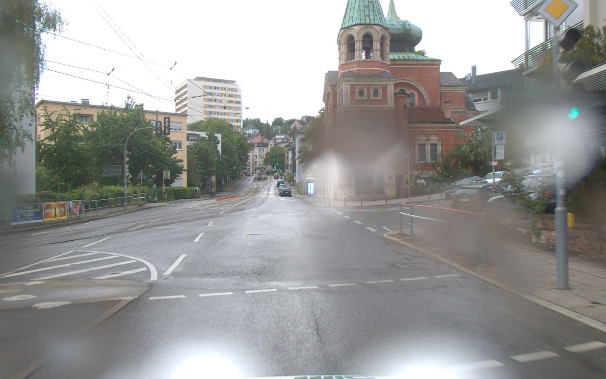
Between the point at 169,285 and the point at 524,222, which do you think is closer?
the point at 169,285

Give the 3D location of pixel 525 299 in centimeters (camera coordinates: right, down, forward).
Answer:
(300, 149, 702)

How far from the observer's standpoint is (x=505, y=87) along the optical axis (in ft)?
238

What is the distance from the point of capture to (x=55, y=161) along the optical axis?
58179mm

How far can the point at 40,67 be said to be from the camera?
28181 millimetres

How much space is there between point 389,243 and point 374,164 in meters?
35.6

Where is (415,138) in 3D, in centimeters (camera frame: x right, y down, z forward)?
(1045, -441, 4948)

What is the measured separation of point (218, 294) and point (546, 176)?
9027 mm

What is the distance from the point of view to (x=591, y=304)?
6476 mm

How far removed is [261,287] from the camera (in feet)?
25.8

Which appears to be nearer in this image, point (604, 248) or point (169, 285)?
point (169, 285)

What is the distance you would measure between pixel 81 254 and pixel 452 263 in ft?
27.6

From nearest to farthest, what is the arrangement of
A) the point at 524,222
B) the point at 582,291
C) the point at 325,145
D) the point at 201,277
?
the point at 582,291, the point at 201,277, the point at 524,222, the point at 325,145

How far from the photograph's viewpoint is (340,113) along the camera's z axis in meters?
47.7

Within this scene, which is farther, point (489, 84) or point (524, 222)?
point (489, 84)

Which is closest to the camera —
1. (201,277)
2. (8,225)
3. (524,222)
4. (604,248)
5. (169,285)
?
(169,285)

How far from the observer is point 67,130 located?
57.0 metres

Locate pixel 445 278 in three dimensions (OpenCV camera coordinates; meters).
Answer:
(2.34, 1.49, 8.66)

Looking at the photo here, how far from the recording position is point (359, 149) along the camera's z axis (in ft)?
162

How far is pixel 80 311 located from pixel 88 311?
4.7 inches

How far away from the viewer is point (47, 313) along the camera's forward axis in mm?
6069

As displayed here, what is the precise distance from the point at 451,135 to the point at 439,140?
1382mm

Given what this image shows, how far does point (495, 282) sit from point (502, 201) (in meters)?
6.10
